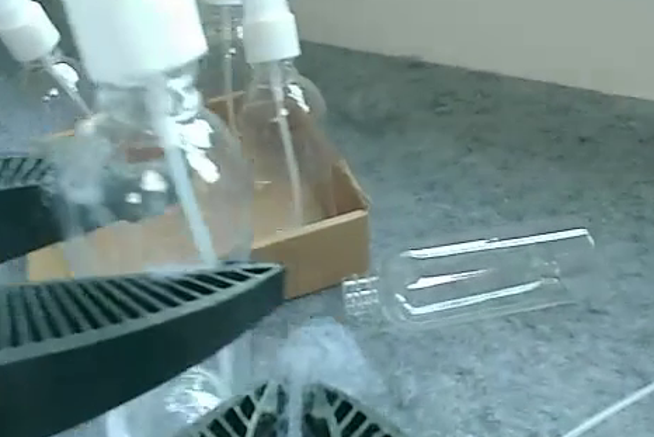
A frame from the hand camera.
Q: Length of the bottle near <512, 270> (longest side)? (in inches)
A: 5.1 inches.
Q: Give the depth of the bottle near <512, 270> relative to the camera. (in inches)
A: 12.5 inches.
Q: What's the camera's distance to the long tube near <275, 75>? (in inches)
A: 10.6 inches.
